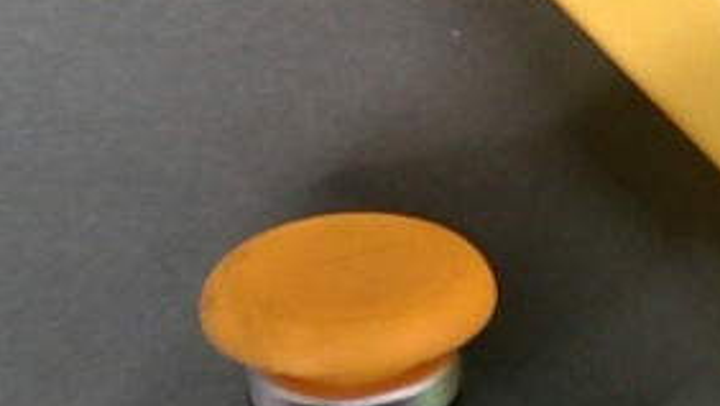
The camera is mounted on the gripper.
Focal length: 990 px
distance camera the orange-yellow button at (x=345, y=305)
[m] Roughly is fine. 0.13 m.
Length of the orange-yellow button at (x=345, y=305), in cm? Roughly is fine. 4 cm.
